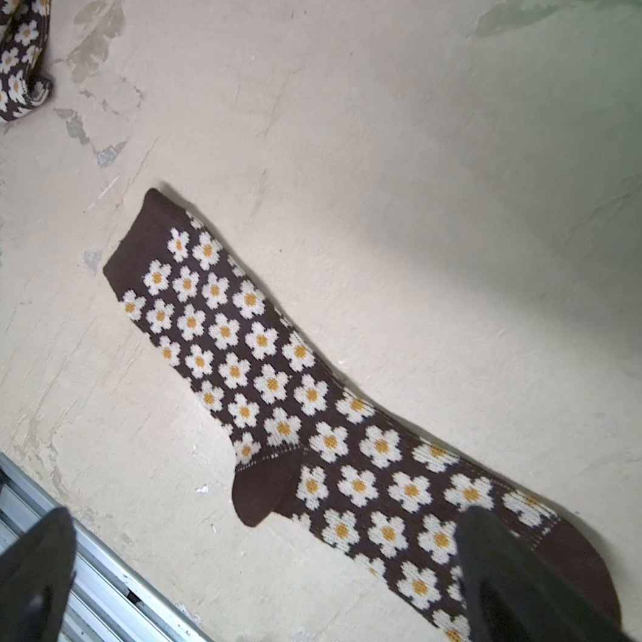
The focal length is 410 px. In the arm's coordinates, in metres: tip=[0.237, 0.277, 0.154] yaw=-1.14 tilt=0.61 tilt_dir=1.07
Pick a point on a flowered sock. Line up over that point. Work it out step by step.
Flowered sock: at (335, 467)
Going straight down, the gripper lands at: (366, 407)
Gap right in the picture ≈ -0.018 m
Gap up in the picture ≈ -0.034 m
Picture right, in the arm's axes = (cos(yaw), sin(yaw)) = (cos(-1.14), sin(-1.14)) = (0.418, -0.909)
Picture up, in the arm's axes = (-sin(yaw), cos(yaw)) = (0.909, 0.418)
Move = gap right × picture right + gap up × picture up = -0.018 × (0.418, -0.909) + (-0.034) × (0.909, 0.418) = (-0.038, 0.002) m
New position = tip + move = (0.237, 0.277) + (-0.038, 0.002) = (0.199, 0.279) m
Distance to move = √((-0.038)² + 0.002²) = 0.038 m
Already lined up (within 0.02 m)? 0.038 ≥ 0.02, so no
